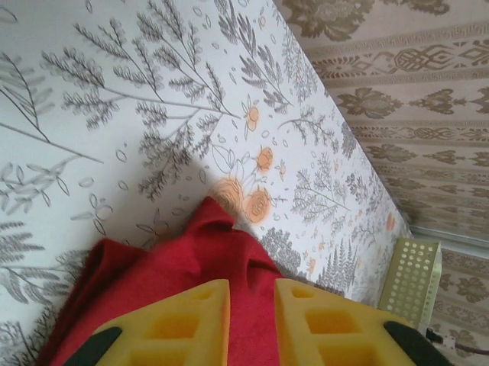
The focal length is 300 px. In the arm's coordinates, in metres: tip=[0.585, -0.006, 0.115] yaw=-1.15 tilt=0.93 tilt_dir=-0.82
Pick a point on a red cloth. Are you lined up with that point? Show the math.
Red cloth: pixel (123, 278)
Where the gripper would land, going straight down: (110, 233)
Gap right in the picture ~ 0.001 m
Gap up in the picture ~ -0.024 m
Picture right, in the arm's axes = (cos(yaw), sin(yaw)) = (cos(-1.15), sin(-1.15)) = (0.408, -0.913)
Picture up, in the arm's axes = (-sin(yaw), cos(yaw)) = (0.913, 0.408)
Move = gap right * picture right + gap up * picture up = 0.001 * (0.408, -0.913) + (-0.024) * (0.913, 0.408) = (-0.022, -0.011) m
New position = tip + move = (0.585, -0.006) + (-0.022, -0.011) = (0.563, -0.017) m
Length of the move = sqrt((-0.022)**2 + (-0.011)**2) = 0.025 m
Lined up (within 0.02 m)? 0.025 >= 0.02, so no
